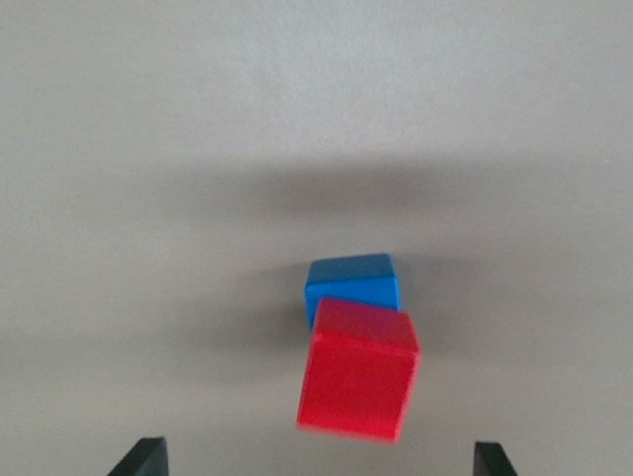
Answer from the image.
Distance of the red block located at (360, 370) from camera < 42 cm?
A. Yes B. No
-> A
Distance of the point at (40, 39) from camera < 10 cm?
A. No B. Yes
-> A
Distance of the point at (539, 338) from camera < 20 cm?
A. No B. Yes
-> A
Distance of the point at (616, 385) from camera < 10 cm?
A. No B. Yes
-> A
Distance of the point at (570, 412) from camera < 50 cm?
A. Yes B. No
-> A
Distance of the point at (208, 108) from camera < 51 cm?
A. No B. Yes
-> B
